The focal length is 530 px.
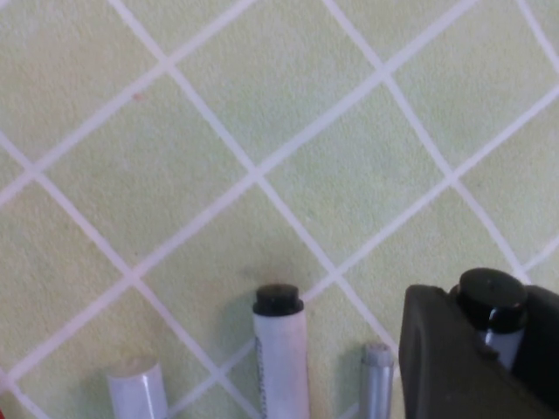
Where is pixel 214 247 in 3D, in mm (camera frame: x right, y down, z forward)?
(-18, 9, 159)

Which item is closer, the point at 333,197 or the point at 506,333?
the point at 506,333

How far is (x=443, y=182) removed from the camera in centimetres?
16.6

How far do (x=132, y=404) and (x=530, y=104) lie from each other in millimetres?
149

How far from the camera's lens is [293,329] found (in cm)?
15.1

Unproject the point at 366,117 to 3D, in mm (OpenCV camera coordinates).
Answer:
(28, -30, 160)

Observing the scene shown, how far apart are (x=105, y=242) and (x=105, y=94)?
0.042 m

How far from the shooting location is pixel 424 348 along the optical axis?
0.086 meters

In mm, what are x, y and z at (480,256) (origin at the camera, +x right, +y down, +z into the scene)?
(66, 13, 171)

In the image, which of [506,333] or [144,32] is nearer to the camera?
[506,333]

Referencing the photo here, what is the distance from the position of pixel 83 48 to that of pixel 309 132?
0.067 meters

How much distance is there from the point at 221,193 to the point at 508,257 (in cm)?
9.5

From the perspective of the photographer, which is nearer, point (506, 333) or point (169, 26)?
point (506, 333)

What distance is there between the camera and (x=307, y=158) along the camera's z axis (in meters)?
0.159

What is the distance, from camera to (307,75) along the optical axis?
0.511 ft

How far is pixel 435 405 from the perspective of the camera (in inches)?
2.65

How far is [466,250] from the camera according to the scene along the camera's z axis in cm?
17.0

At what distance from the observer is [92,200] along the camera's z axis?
0.152m

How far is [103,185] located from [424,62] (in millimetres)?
101

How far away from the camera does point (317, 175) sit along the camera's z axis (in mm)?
160

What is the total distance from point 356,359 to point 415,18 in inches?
4.18
